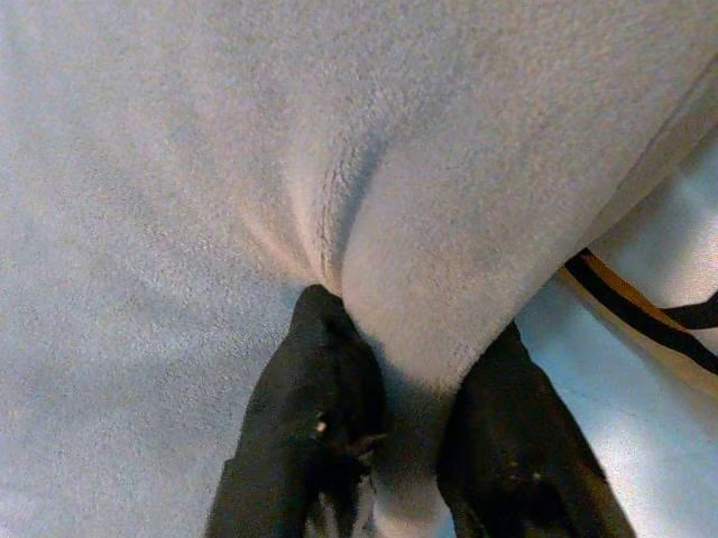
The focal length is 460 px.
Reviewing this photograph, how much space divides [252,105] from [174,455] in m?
0.09

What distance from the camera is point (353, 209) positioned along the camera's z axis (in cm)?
7.0

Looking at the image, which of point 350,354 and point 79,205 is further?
point 79,205

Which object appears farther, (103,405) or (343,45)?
(103,405)

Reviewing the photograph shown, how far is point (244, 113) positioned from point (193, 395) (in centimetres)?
7.1

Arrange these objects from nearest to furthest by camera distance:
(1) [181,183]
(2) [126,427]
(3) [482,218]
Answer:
1. (3) [482,218]
2. (1) [181,183]
3. (2) [126,427]

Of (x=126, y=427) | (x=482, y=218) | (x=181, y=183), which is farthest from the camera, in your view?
(x=126, y=427)

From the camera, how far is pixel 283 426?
0.06 m

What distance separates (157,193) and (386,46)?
62 mm

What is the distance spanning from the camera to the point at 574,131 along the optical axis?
57mm

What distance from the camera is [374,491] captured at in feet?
0.25

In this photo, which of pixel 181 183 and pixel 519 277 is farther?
pixel 181 183

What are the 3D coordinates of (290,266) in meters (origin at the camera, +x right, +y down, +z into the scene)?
(-0.014, 0.000, 0.090)

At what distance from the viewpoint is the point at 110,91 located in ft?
0.31

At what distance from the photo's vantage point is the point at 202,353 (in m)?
0.11

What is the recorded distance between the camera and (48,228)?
112mm

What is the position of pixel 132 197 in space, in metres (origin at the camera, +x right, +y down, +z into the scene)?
(-0.051, -0.015, 0.102)

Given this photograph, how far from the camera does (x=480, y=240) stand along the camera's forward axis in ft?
0.20

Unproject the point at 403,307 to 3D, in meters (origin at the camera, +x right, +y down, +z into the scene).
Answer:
(0.006, 0.006, 0.067)

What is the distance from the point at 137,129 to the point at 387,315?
0.07 metres

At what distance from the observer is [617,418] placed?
0.390 ft

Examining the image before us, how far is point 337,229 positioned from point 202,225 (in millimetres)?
39

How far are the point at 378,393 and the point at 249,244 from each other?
0.139 feet
